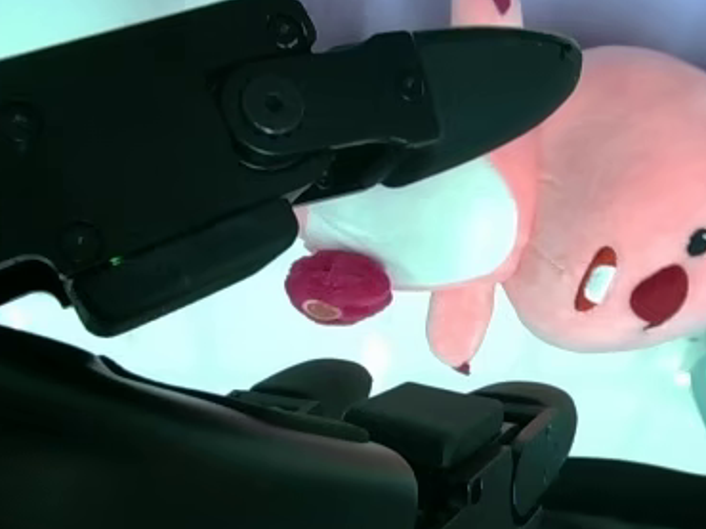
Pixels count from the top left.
Seen from the camera, which is farther off, the point at (382, 161) or the point at (35, 258)? Looks like the point at (382, 161).
does the point at (311, 518) sit closer to the lens than the point at (285, 342) does
Answer yes or no. yes
The point at (382, 161) from the point at (250, 155), distance? ~0.02 m
what is distance of the point at (250, 155) to the camera Estimated at 0.08 m.
Is the camera closer to the point at (136, 352) than to the point at (235, 73)? Answer yes or no. no
I want to know how far the point at (311, 518) is from the point at (136, 352). Around 0.35 m, point to point.
